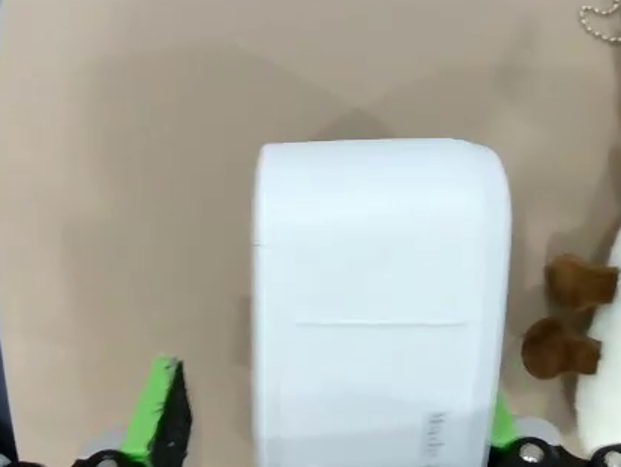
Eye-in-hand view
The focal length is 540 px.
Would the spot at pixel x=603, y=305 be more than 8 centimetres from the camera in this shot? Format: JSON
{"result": true}

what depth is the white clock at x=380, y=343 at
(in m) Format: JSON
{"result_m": 0.096}

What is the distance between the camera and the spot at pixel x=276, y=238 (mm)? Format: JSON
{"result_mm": 95}

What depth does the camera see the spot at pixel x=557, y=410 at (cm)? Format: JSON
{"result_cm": 18.0}

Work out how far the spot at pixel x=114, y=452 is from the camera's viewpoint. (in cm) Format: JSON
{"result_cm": 10.0}

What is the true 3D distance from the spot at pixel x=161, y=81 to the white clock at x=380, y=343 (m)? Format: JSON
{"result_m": 0.110}

